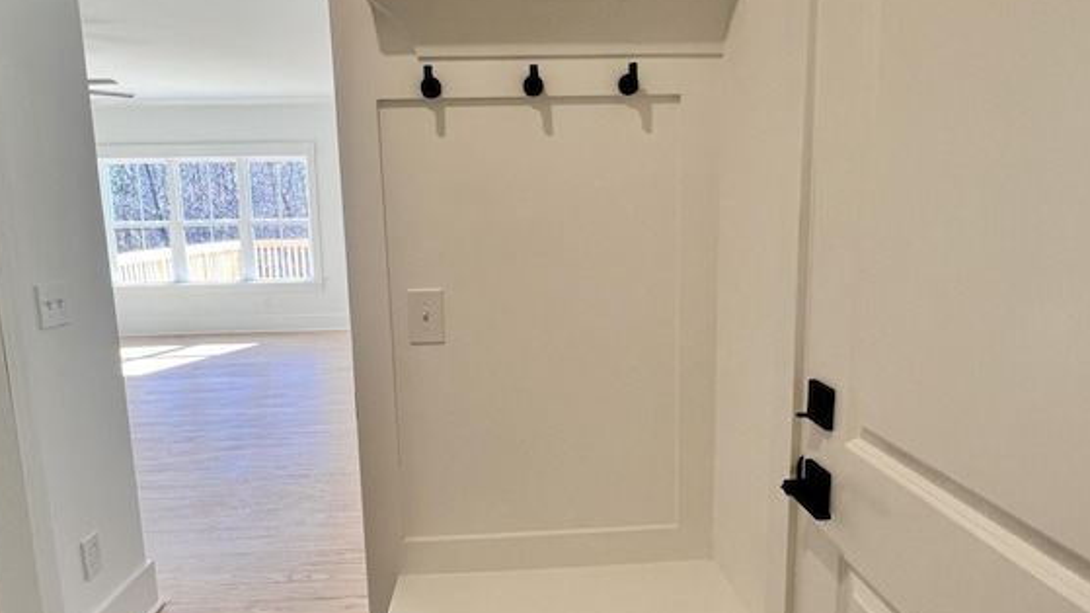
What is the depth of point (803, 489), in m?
1.089
